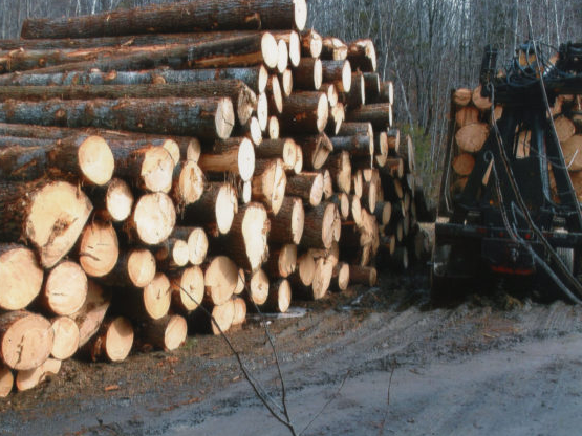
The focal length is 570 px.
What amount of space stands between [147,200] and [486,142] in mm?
4265

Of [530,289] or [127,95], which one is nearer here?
[127,95]

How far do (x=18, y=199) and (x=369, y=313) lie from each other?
12.5 feet

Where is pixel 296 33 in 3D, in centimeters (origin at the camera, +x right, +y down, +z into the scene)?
(6, -209, 645)

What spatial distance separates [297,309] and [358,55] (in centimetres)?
399

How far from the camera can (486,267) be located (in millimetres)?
6603

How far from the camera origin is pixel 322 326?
222 inches

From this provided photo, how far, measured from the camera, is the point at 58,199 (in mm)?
3616

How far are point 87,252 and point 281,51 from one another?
318cm

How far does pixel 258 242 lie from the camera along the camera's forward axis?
5.39m

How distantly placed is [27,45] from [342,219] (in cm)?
493

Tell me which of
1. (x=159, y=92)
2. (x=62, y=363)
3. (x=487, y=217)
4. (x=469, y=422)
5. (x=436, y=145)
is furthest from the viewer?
(x=436, y=145)

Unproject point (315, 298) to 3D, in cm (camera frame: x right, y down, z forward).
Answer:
(28, 93, 664)

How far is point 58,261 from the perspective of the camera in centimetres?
373

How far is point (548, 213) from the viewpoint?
5.99 m

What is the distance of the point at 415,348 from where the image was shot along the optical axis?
4.82 meters

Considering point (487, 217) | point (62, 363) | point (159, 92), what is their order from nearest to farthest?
point (62, 363), point (159, 92), point (487, 217)

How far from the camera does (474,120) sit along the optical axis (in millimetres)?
7862

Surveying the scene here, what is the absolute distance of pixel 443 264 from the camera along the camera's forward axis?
676 cm

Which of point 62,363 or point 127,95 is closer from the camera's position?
point 62,363

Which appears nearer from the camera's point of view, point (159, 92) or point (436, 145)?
point (159, 92)

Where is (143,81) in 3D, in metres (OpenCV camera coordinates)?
(-1.52, -1.41, 5.87)

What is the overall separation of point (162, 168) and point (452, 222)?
385 cm
